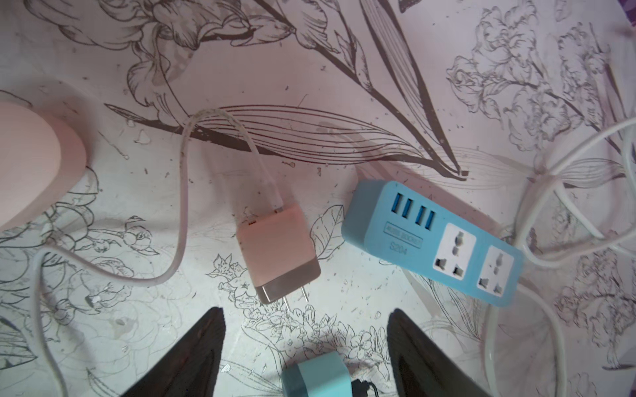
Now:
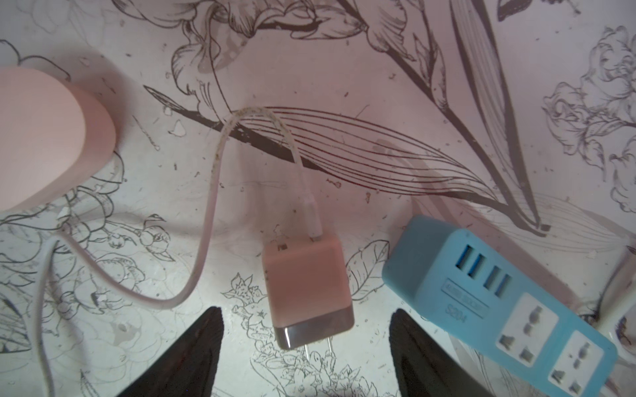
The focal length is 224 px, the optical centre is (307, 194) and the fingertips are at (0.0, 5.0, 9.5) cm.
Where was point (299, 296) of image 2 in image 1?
[271, 257]
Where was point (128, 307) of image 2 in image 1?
[122, 302]
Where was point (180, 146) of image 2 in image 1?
[147, 152]
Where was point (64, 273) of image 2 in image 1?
[55, 283]
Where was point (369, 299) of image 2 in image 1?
[334, 256]
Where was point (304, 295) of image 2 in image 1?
[276, 256]
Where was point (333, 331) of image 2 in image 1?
[305, 280]
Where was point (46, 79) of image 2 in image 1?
[13, 108]
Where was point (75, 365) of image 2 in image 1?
[80, 364]
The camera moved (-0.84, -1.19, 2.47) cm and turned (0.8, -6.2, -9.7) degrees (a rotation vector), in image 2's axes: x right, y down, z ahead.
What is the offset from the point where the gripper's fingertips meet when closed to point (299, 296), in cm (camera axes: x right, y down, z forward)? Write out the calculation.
Same point in image 1: (271, 257)
Lens distortion: small
With the camera's turn undone = (271, 257) rotated by (-0.8, 6.2, 9.7) degrees = (285, 255)
Disparity in y = 255 - 296 = -41 px
Pixels from centre = 255 - 194 = 61 px
Depth = (focal length · move down - pixels from centre · move ahead) / disparity = (224 · (-1.19) - 61 · 2.47) / (-41) = (-266.56 - 150.67) / (-41) = -417.23 / (-41) = 10.2 cm
Right of the camera ≈ -0.4 cm
Down from the camera ≈ 4.4 cm
From the fingertips = (right, down, depth) - fingertips = (-0.4, 4.4, 10.2) - (0.0, 5.0, 9.5) = (-0.4, -0.6, 0.7) cm
Would closing now pinch that exact spot? maybe
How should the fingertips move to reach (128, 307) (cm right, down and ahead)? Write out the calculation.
Same point in image 1: (122, 302)
Lens distortion: small
With the camera's turn undone = (122, 302) rotated by (-0.8, 6.2, 9.7) degrees = (145, 269)
Disparity in y = 269 - 307 = -38 px
Pixels from centre = 269 - 194 = 75 px
Depth = (focal length · move down - pixels from centre · move ahead) / disparity = (224 · (-1.19) - 75 · 2.47) / (-38) = (-266.56 - 185.25) / (-38) = -451.81 / (-38) = 11.9 cm
Right of the camera ≈ -9.5 cm
Down from the camera ≈ 5.6 cm
From the fingertips = (right, down, depth) - fingertips = (-9.5, 5.6, 11.9) - (0.0, 5.0, 9.5) = (-9.5, 0.6, 2.4) cm
Would closing now pinch that exact spot? no
